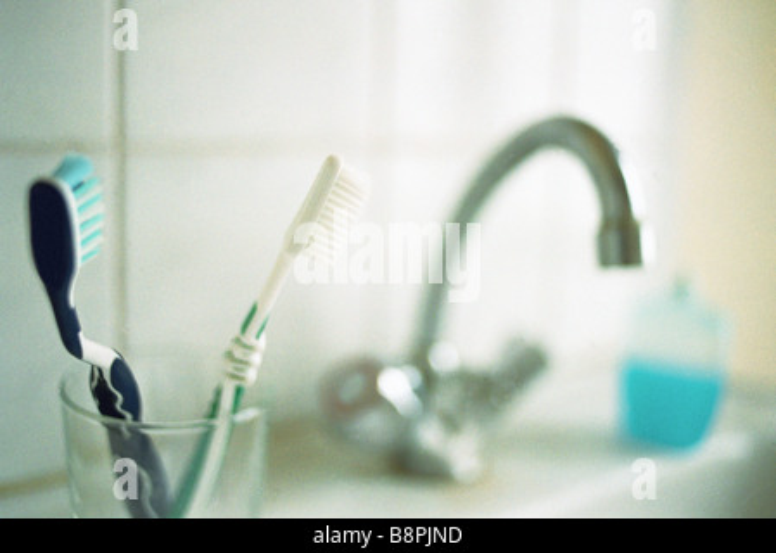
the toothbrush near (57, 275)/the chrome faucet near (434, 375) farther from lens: The chrome faucet
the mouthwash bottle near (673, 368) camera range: 733 millimetres
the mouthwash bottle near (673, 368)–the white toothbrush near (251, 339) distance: 302 millimetres
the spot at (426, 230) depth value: 724 millimetres
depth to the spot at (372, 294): 720 millimetres
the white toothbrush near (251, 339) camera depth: 530 millimetres
